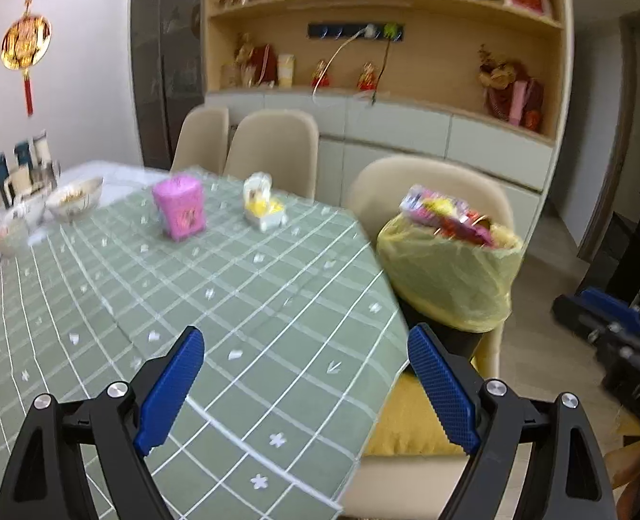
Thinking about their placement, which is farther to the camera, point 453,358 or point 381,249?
point 381,249

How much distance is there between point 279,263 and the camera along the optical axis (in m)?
0.43

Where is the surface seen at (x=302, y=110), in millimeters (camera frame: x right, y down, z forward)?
(-71, -651, 1156)

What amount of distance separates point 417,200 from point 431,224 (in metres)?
0.06

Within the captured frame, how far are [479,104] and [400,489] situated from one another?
4.587 ft

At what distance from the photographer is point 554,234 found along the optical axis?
221.3 centimetres

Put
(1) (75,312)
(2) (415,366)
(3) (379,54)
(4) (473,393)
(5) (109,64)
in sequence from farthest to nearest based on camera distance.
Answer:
(5) (109,64)
(3) (379,54)
(1) (75,312)
(2) (415,366)
(4) (473,393)

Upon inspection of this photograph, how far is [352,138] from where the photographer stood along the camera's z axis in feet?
3.69

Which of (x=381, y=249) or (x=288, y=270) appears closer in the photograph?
(x=288, y=270)

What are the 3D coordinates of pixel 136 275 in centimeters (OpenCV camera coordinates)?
(-28.2, 2.6, 38.8)

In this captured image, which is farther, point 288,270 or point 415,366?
point 288,270

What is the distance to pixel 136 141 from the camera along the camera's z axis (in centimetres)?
181.0

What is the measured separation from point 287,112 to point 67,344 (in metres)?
1.06

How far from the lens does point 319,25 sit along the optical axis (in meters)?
1.13

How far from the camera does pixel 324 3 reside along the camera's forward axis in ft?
3.13

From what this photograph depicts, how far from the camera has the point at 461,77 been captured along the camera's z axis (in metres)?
1.00

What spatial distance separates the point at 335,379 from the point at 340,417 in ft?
0.14

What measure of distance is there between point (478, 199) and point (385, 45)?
1.02 metres

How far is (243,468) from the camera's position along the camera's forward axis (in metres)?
0.20

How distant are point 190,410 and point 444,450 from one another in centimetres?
47.8

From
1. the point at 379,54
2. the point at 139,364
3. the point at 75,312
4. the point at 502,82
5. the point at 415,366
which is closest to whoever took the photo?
the point at 415,366

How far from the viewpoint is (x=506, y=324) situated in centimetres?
134.0

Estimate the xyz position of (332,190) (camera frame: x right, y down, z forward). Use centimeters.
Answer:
(6.0, -31.2, 130.0)
